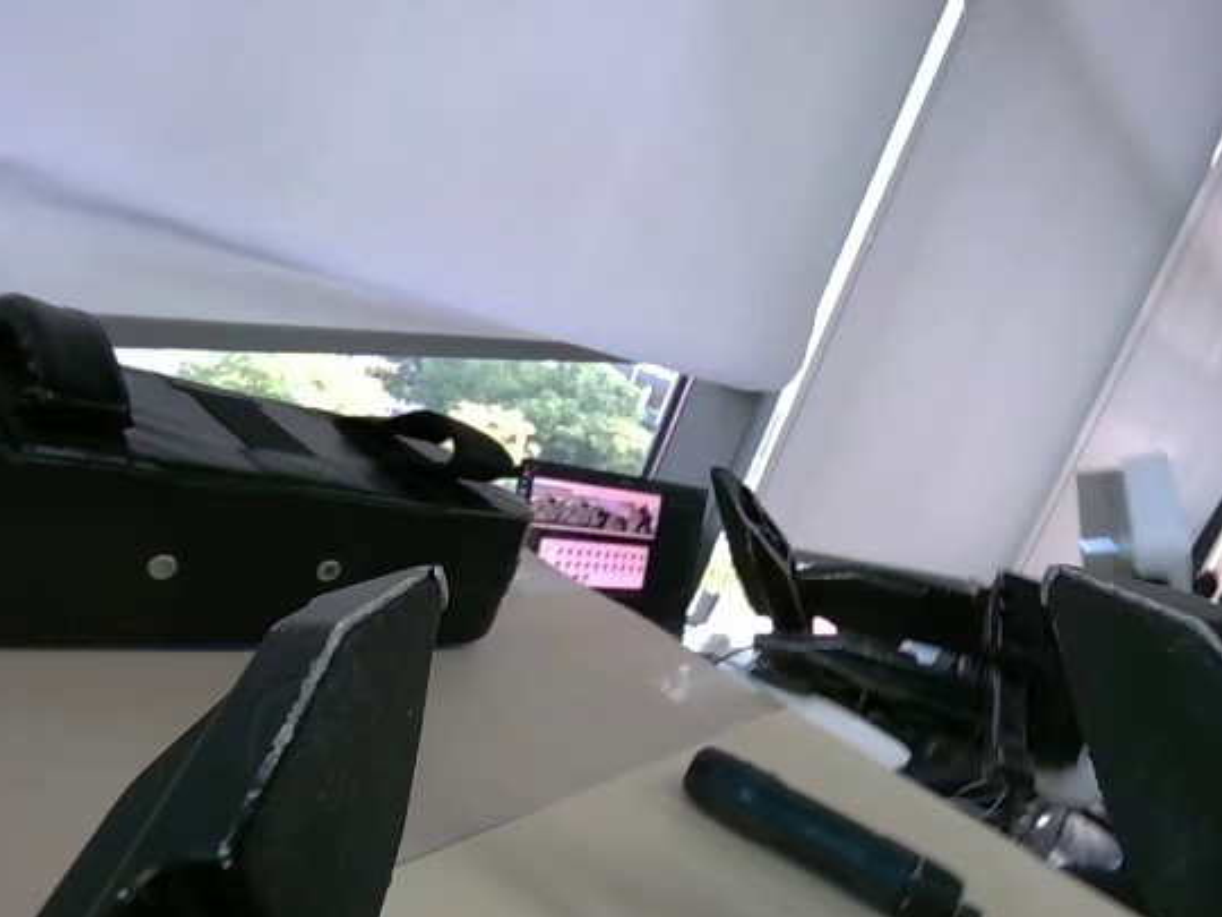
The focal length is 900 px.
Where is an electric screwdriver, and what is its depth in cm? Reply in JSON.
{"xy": [836, 845], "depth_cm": 48.9}
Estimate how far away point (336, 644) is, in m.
0.073
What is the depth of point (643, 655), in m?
0.702
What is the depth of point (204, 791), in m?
0.061
